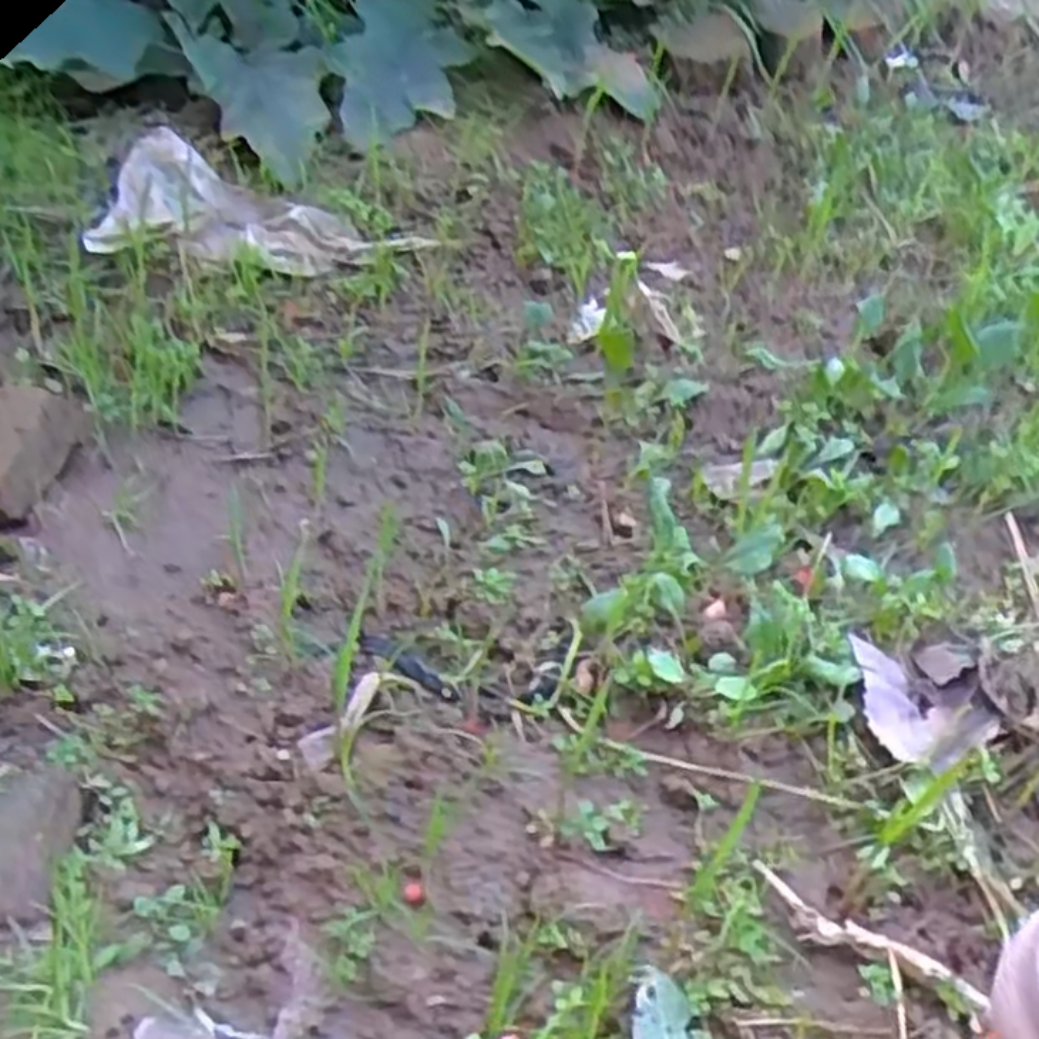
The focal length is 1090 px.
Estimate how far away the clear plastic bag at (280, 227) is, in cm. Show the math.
Endpoints: (109, 202), (437, 241)
True span ≈ 30.5 cm
Apparent span = √((437 - 109)² + (241 - 202)²) = 330 px
Depth = focal length × true span / apparent span = 1090 × 30.5 / 330 = 100.7 cm
